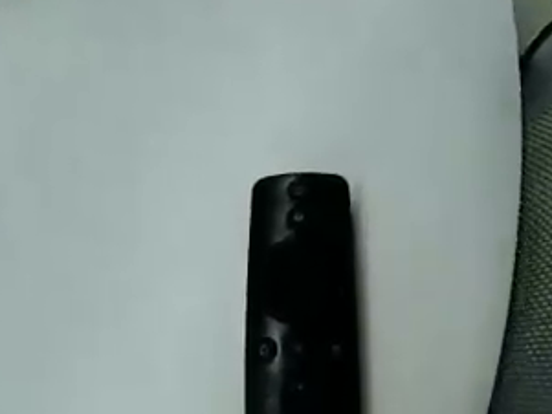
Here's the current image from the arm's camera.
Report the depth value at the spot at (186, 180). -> The camera is 17 centimetres from the spot at (186, 180).
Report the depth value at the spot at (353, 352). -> The camera is 11 centimetres from the spot at (353, 352).
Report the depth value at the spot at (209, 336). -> The camera is 14 centimetres from the spot at (209, 336).
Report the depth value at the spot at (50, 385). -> The camera is 13 centimetres from the spot at (50, 385).
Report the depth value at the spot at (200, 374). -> The camera is 13 centimetres from the spot at (200, 374).
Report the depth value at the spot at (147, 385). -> The camera is 13 centimetres from the spot at (147, 385).
